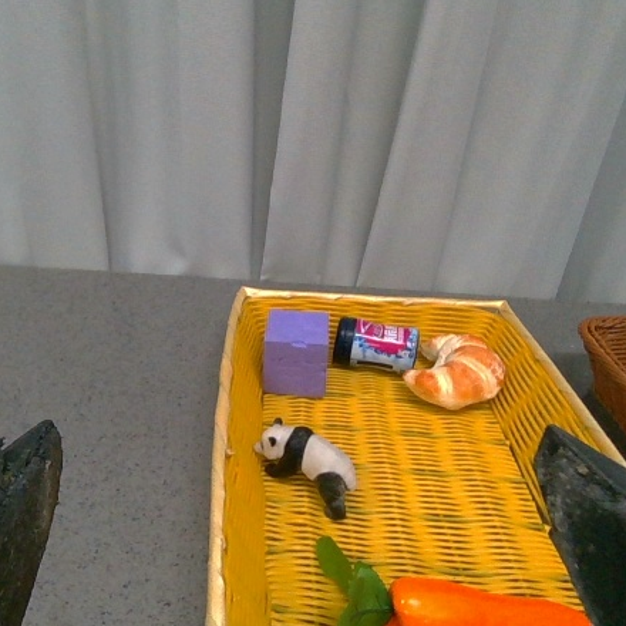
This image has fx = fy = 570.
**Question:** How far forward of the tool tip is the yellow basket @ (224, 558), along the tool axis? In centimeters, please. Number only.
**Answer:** 13.3

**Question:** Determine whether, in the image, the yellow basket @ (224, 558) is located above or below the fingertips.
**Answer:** below

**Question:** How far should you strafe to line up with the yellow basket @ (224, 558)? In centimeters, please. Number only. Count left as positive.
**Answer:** 2.0

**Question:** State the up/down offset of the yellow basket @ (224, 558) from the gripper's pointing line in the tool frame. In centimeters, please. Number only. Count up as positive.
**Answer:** -19.7

